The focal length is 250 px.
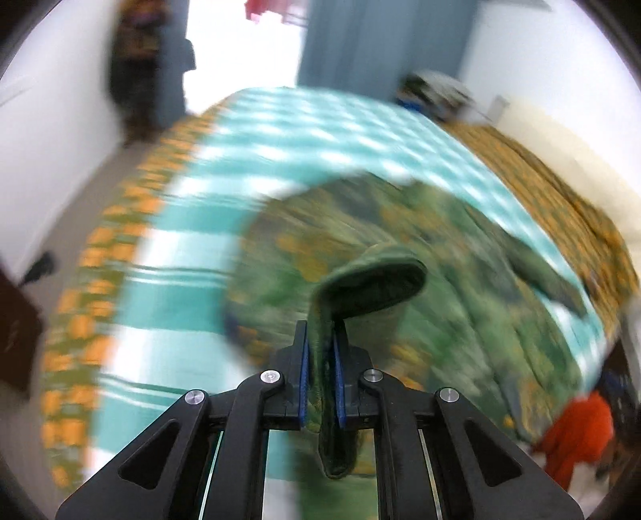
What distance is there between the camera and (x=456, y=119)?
80.66 inches

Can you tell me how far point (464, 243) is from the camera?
1.533ft

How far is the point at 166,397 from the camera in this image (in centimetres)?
22.0

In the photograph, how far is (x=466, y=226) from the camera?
0.511 m

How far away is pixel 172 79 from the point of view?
1.578 meters

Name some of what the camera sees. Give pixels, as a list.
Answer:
- green sleeve cuff (362,296)

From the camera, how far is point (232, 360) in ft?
0.887

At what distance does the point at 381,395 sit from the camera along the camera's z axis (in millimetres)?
67

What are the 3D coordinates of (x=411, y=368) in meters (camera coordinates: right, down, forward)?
(0.112, 0.124, 0.266)

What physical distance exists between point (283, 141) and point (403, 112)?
1.196 meters

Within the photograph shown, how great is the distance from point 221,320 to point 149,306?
0.384ft

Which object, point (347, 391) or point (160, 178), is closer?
point (347, 391)

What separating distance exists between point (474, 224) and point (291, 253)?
0.458 m

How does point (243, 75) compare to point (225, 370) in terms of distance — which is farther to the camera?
point (243, 75)

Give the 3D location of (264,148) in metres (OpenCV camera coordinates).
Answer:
(-0.152, -0.326, 0.630)

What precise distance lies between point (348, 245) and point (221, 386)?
278 mm

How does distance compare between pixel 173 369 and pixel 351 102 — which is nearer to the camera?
pixel 173 369

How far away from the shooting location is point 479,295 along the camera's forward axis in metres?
0.367
